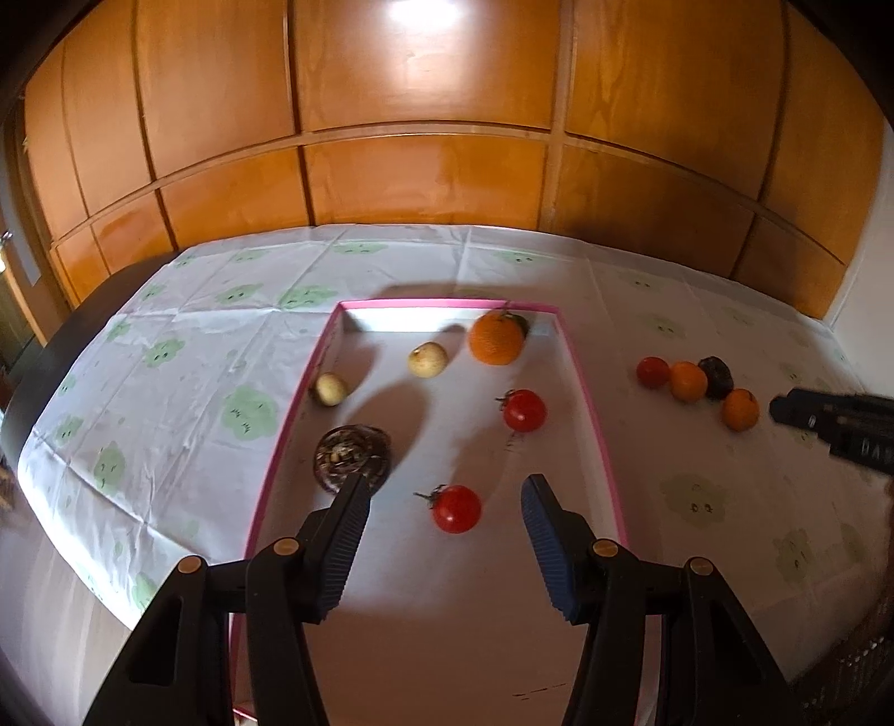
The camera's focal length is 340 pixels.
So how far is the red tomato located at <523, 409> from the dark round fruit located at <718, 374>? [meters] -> 0.217 meters
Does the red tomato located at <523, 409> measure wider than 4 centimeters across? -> nope
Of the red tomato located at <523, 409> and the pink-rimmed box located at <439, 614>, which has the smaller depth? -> the pink-rimmed box
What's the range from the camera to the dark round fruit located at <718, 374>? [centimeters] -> 25.0 centimeters
